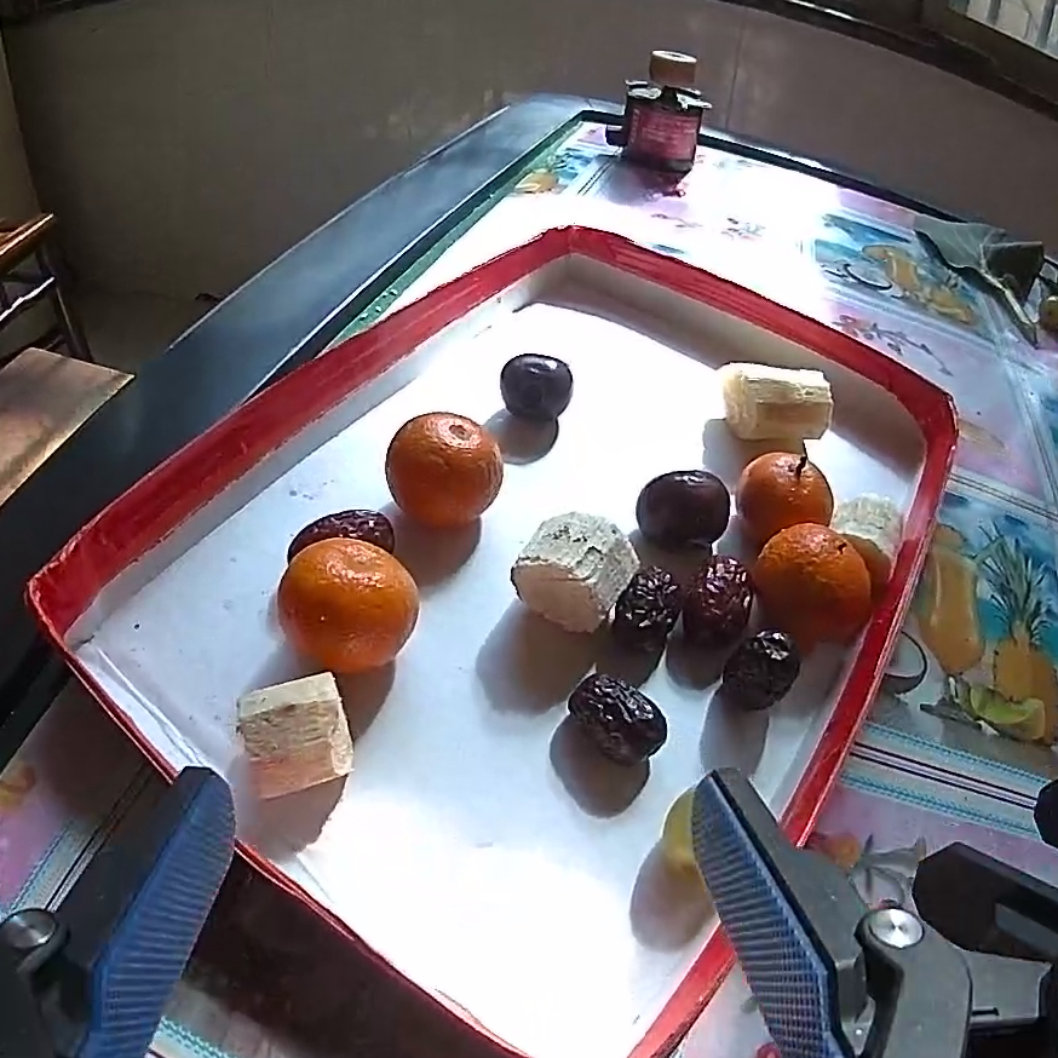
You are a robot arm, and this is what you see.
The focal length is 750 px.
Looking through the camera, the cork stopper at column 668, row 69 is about 16 inches away.
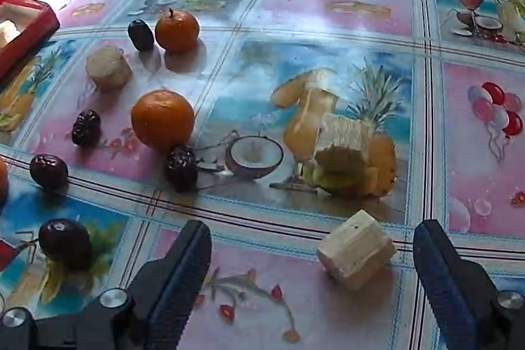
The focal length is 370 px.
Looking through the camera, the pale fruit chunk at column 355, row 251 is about 6 inches away.
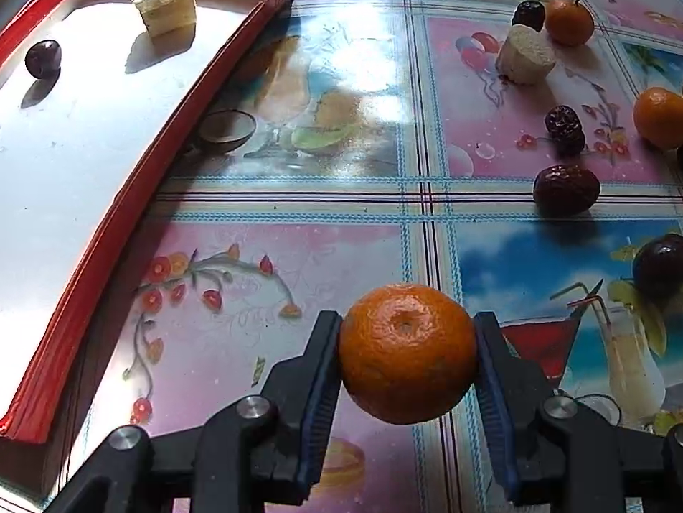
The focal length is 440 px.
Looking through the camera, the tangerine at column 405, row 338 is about 4 inches away.
